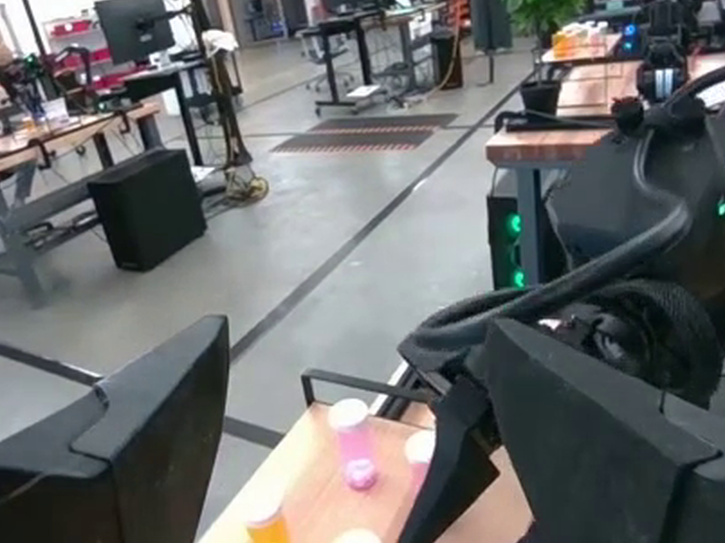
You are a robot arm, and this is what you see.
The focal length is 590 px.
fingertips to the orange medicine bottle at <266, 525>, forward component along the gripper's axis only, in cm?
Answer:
16.3 centimeters
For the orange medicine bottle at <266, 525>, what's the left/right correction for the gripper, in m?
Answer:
left: 0.039 meters
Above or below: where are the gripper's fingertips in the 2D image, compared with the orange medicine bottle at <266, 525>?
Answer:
above
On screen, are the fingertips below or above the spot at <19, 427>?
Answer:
above
